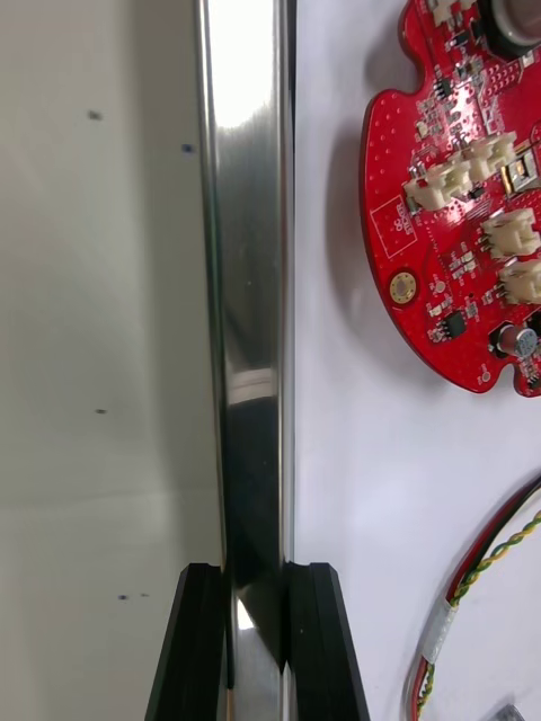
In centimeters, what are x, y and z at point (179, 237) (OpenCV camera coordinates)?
(-1.8, -2.7, 9.8)

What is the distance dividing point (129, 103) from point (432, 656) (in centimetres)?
19.4

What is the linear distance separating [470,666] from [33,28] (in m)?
0.23

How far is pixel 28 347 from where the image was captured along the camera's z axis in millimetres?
100

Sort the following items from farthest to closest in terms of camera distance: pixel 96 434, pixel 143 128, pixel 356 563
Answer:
pixel 356 563, pixel 96 434, pixel 143 128

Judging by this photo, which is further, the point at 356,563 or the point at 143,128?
the point at 356,563

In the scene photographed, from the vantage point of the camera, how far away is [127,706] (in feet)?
0.47

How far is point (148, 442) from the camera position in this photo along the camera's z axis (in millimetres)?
113

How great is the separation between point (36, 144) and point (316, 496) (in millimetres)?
109

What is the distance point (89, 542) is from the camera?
4.73 inches

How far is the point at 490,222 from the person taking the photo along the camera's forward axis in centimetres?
10.6

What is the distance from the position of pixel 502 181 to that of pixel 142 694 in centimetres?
18.3

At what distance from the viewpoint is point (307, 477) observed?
0.410ft

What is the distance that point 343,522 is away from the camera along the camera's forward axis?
5.21 inches

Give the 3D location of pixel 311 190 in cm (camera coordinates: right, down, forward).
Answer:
(1.1, -3.8, 9.9)

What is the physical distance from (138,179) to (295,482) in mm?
86

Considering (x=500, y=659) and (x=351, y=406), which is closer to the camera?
(x=351, y=406)

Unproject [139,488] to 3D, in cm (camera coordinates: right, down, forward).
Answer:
(-3.2, 3.4, 11.7)

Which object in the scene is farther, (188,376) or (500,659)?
(500,659)

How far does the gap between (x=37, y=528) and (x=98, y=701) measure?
69mm

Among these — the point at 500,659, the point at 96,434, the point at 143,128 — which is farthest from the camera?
the point at 500,659

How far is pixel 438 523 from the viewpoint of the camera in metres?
0.14

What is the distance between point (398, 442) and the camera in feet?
0.41
